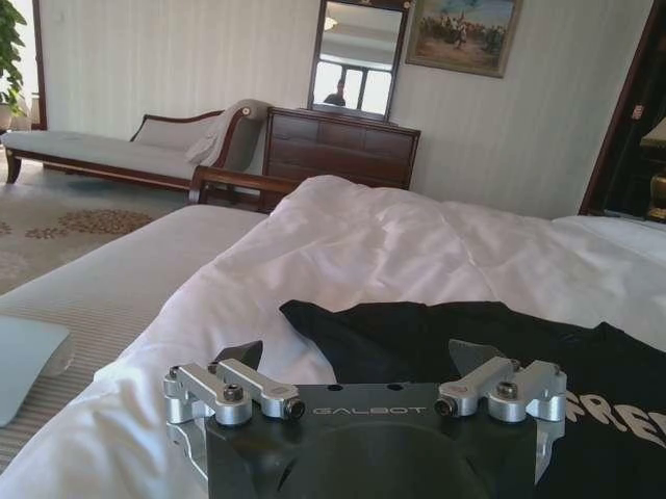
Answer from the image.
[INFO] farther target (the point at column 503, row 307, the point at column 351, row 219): point at column 351, row 219
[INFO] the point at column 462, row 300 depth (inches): 25.5
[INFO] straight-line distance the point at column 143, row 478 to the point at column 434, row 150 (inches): 140.2
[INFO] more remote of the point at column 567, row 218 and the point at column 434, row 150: point at column 434, row 150
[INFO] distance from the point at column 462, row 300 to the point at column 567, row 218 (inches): 52.5
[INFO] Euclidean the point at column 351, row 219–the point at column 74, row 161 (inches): 110.5
